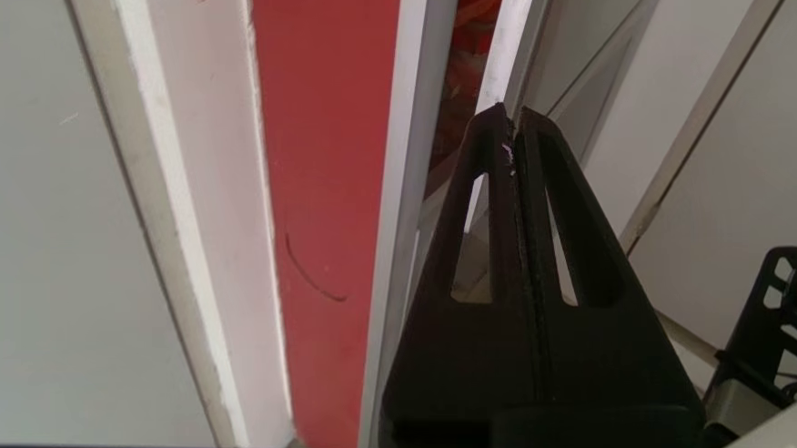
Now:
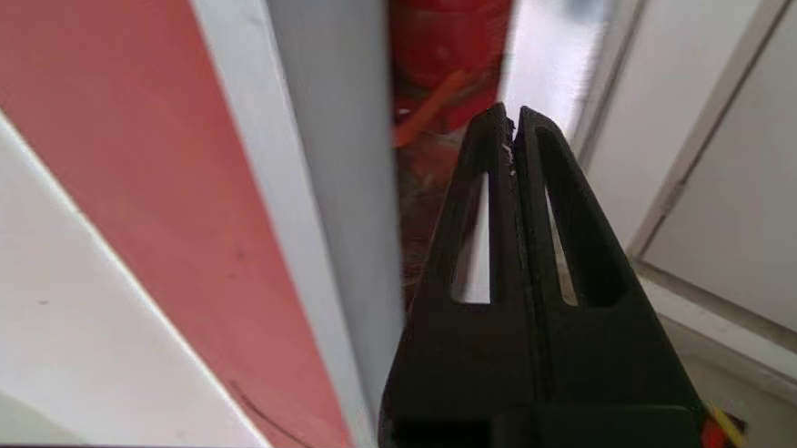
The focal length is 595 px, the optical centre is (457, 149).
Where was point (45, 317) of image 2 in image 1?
[206, 91]
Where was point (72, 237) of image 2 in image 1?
[237, 41]
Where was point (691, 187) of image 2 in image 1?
[665, 208]
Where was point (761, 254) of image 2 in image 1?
[720, 282]
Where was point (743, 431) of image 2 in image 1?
out of view
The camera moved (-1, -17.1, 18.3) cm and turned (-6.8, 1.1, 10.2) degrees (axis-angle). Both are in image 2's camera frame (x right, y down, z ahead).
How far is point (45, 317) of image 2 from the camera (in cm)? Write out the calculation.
Same point in image 1: (206, 91)
Lens distortion: small
Without the rotation = (206, 91) rotated by (6.8, -1.1, -10.2) degrees = (176, 66)
Shift in y = 66 - 317 = -251 px
Pixels from centre = 66 - 149 = -83 px
Depth = (focal length * move down - pixels from centre * move ahead) / shift = (595 * (-17.1) - (-83) * 18.3) / (-251) = (-10174.5 - (-1518.9)) / (-251) = -8655.6 / (-251) = 34.5 cm
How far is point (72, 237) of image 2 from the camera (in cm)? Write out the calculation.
Same point in image 1: (237, 41)
Lens distortion: small
Without the rotation = (237, 41) rotated by (6.8, -1.1, -10.2) degrees = (196, 9)
Shift in y = 9 - 237 = -228 px
Pixels from centre = 9 - 149 = -140 px
Depth = (focal length * move down - pixels from centre * move ahead) / shift = (595 * (-17.1) - (-140) * 18.3) / (-228) = (-10174.5 - (-2562)) / (-228) = -7612.5 / (-228) = 33.4 cm
